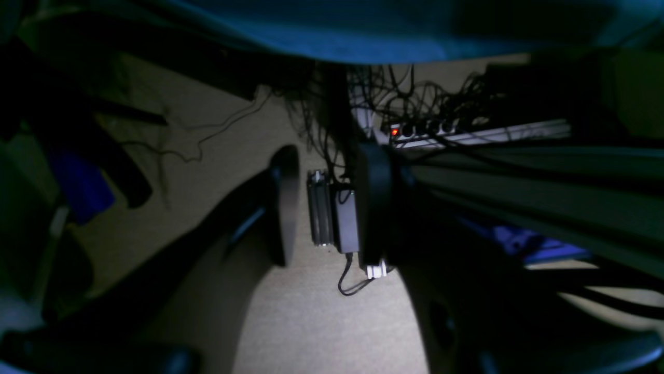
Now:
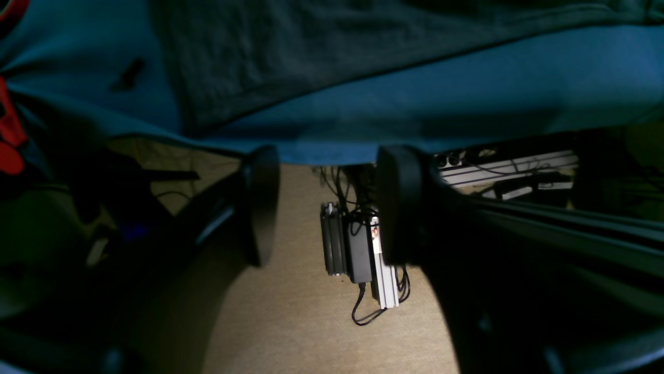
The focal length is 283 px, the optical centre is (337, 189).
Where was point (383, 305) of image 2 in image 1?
[370, 275]
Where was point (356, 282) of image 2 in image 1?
[343, 252]
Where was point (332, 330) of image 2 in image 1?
[318, 300]
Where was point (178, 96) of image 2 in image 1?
out of view
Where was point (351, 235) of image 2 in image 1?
[339, 203]
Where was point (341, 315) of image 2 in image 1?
[327, 285]
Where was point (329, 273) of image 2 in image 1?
[315, 243]
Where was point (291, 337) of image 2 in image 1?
[276, 308]
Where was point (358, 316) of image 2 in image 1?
[344, 286]
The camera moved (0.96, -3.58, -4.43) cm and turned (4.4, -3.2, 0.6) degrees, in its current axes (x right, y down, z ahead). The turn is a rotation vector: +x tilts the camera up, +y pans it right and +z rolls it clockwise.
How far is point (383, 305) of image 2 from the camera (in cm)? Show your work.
Same point in image 1: (370, 275)
Lens distortion: small
Without the rotation = (370, 275) rotated by (-4.4, 3.2, -0.6) degrees = (388, 300)
Disparity in x = 388 - 383 = 5 px, too small to triangulate
Estimated depth: about 92.9 cm
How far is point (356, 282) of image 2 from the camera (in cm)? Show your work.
Same point in image 1: (343, 252)
Lens distortion: small
Without the rotation = (343, 252) rotated by (-4.4, 3.2, -0.6) degrees = (360, 275)
Disparity in y = 275 - 282 = -7 px, too small to triangulate
Estimated depth: about 92.0 cm
